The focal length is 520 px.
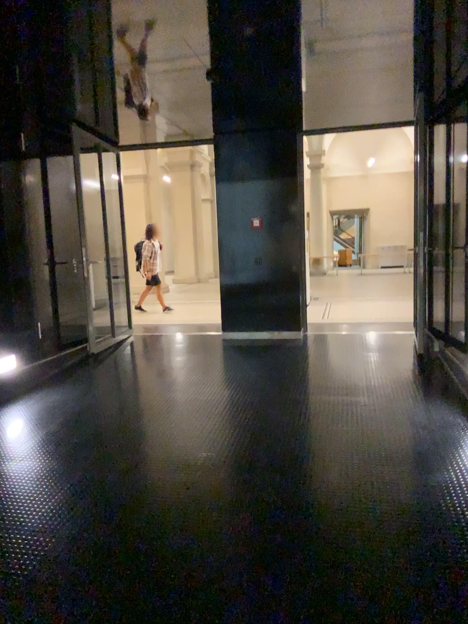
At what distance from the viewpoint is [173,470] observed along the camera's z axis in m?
3.19

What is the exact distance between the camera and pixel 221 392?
14.9ft

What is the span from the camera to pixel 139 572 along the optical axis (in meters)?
2.29

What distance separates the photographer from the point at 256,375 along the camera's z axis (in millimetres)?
4926

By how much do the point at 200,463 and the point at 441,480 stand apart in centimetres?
143

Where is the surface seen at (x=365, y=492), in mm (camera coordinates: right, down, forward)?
(712, 993, 2824)

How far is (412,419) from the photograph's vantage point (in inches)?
147

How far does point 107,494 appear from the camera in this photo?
116 inches

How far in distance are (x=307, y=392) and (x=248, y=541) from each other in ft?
6.81

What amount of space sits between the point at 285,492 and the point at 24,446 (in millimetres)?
1937

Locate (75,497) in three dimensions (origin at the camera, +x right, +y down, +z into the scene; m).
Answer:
(-0.90, 1.06, 2.93)

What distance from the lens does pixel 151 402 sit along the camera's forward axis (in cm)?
443

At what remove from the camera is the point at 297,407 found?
4113mm

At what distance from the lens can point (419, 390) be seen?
4309 millimetres

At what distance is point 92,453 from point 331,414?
69.1 inches

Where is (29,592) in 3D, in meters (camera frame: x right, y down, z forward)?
(-0.87, 1.20, 2.20)

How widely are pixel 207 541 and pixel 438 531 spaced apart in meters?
1.10
